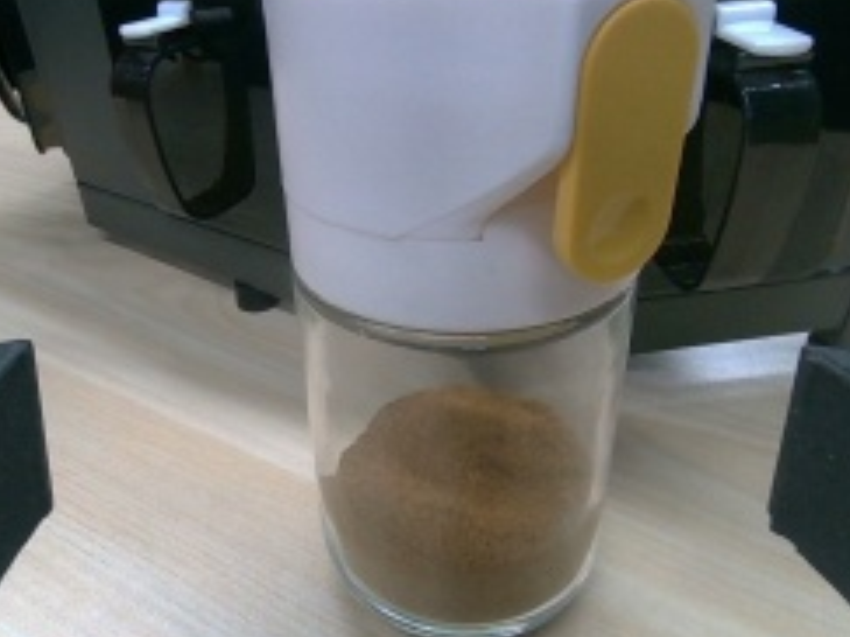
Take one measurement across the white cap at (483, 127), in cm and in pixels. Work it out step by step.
Actual size ≈ 5.8 cm
Edge pixels: (278, 127), (687, 127)
Size in pixels = 687 - 278 = 409 px
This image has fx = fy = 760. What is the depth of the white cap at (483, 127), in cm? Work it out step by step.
Depth = focal length · actual size / size in pixels = 760 · 5.8 / 409 = 10.8 cm
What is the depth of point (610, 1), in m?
0.081
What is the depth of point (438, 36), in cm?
9.1
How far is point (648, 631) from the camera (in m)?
0.159
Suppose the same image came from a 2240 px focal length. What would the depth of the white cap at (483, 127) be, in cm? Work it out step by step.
Depth = focal length · actual size / size in pixels = 2240 · 5.8 / 409 = 31.8 cm
